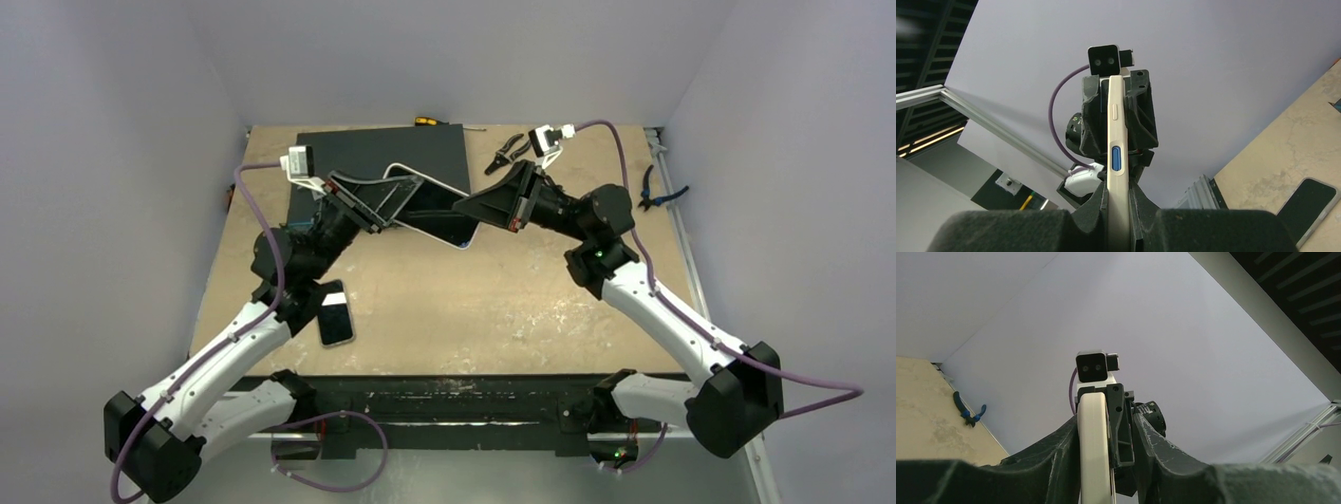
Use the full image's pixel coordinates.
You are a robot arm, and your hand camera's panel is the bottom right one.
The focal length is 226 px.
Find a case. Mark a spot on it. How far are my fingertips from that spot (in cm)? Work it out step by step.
Where the fingertips would meet: at (1109, 417), depth ≈ 14.8 cm
Case: at (1094, 451), depth ≈ 10.0 cm
Forward = object depth - fingertip depth = 10.0 - 14.8 = -4.8 cm
Right of the fingertips ≈ -0.4 cm
Down from the fingertips ≈ 0.8 cm
Distance = √(forward² + right² + down²) = √((-4.8)² + (-0.4)² + 0.8²) = 4.9 cm
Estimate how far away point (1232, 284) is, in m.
2.56
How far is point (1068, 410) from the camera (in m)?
0.81
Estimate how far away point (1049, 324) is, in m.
0.82
